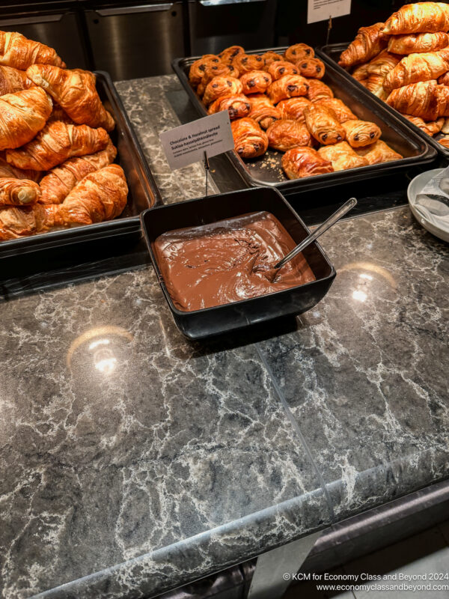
How far are the chocolate croissant seen at 304,163 and the black square bowl seen at 254,304 from each other? Answer: approx. 0.336 m
how much deeper in the frame is the chocolate croissant seen at 304,163 than the chocolate hazelnut spread seen at 228,261 Answer: approx. 0.196 m
In three-dimensional space, how far apart are pixel 379,429 and the croissant seen at 57,146? Answer: approx. 0.562 m
Quick check: how far is pixel 247,439 from the chocolate hazelnut spread seen at 228,261? Answer: approx. 0.201 m
How far back from the lens is the croissant seen at 57,146? Answer: approx. 0.801 m
What distance separates the black square bowl seen at 254,304 from the camera? Answer: approx. 0.615 m
